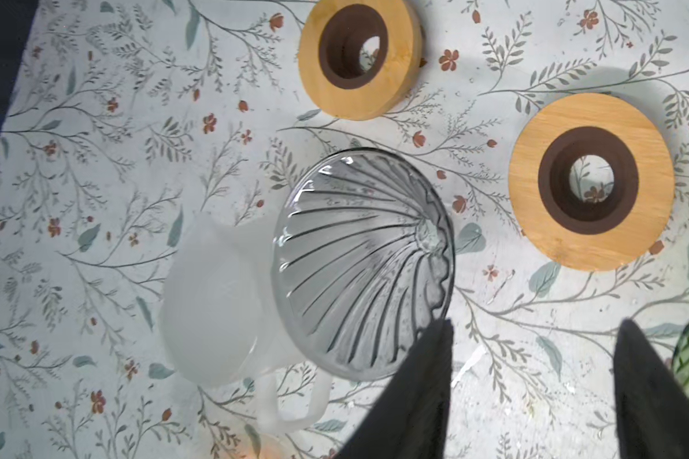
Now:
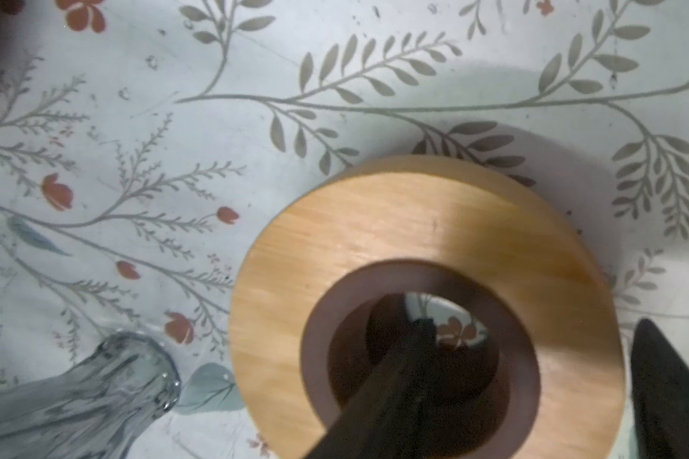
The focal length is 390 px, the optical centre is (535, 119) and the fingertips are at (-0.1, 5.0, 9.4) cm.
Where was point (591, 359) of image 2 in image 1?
[659, 163]
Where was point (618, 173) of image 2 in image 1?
[665, 108]
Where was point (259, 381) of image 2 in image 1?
[519, 189]
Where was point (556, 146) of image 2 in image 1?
[637, 99]
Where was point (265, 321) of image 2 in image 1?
[524, 160]
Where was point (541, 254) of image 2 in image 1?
[636, 120]
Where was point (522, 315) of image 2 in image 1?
[629, 145]
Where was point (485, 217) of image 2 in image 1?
[614, 107]
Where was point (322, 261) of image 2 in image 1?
[550, 131]
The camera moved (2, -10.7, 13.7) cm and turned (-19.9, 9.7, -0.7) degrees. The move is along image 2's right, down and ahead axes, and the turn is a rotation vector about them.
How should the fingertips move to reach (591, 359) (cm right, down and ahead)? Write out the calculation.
Same point in image 1: (659, 163)
Lens distortion: small
Corrected for the turn = (659, 163) rotated by (19.9, -9.7, 0.7) degrees = (591, 27)
Disparity in y = 27 - 359 = -332 px
Pixels from centre = 27 - 119 = -92 px
Depth = (focal length * move down - pixels from centre * move ahead) / disparity = (390 * (-10.7) - (-92) * 13.7) / (-332) = (-4173 - (-1260.4)) / (-332) = -2912.6 / (-332) = 8.8 cm
Right of the camera ≈ 1.3 cm
Down from the camera ≈ 5.1 cm
Offset = (right, down, depth) - fingertips = (1.3, 5.1, 8.8) - (-0.1, 5.0, 9.4) = (1.4, 0.1, -0.6) cm
Between the fingers? yes
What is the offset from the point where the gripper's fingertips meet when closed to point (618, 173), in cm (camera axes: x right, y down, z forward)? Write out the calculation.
Same point in image 1: (665, 108)
Lens distortion: small
Corrected for the turn = (665, 108) rotated by (19.9, -9.7, 0.7) degrees = (602, -30)
Disparity in y = -30 - 173 = -203 px
Pixels from centre = -30 - 119 = -149 px
Depth = (focal length * move down - pixels from centre * move ahead) / disparity = (390 * (-10.7) - (-149) * 13.7) / (-203) = (-4173 - (-2041.3)) / (-203) = -2131.7 / (-203) = 10.5 cm
Right of the camera = (x - centre x) * depth / focal length = (618 - 535) * 10.5 / 390 = 2.2 cm
Down from the camera = (y - centre y) * depth / focal length = (173 - 119) * 10.5 / 390 = 1.5 cm
Offset = (right, down, depth) - fingertips = (2.2, 1.5, 10.5) - (-0.1, 5.0, 9.4) = (2.3, -3.5, 1.1) cm
Between the fingers? no
